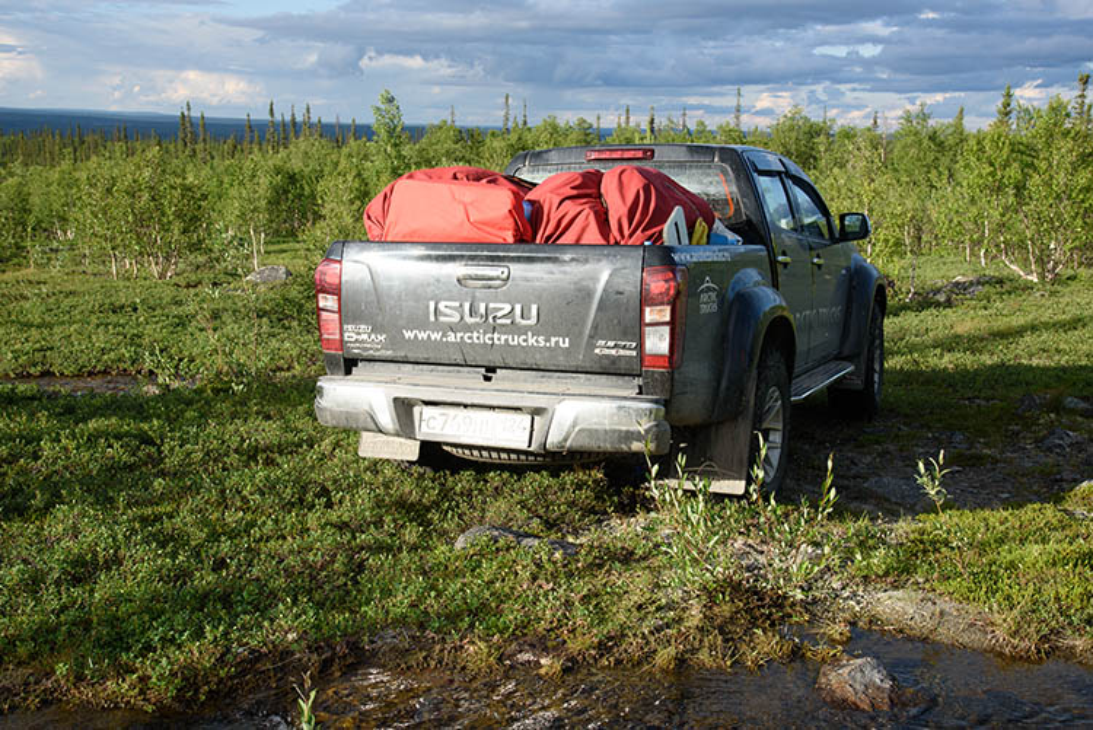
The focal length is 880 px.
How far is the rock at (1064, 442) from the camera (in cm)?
725.0
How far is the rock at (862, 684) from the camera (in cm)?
315.2
